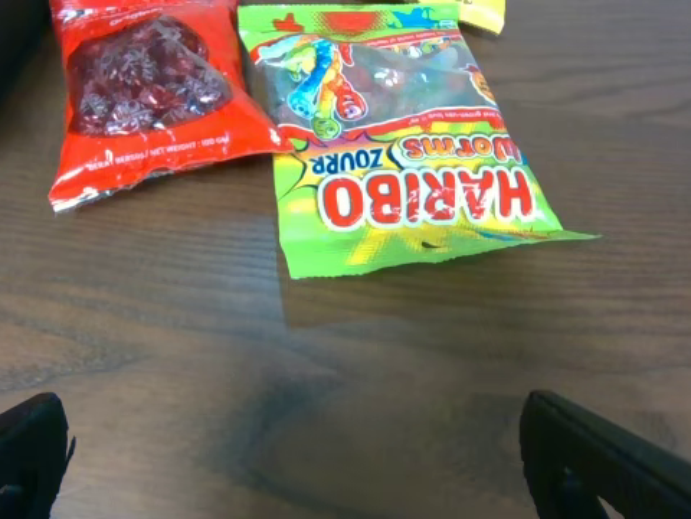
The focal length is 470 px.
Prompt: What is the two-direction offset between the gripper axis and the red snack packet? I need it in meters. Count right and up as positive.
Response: [-0.06, 0.04]

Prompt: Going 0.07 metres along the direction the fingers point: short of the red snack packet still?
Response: Yep.

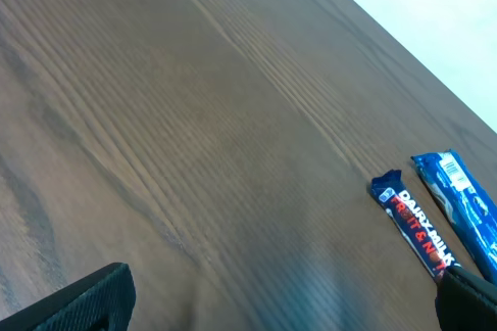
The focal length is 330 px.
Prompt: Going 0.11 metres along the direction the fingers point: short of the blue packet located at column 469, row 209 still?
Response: Yep.

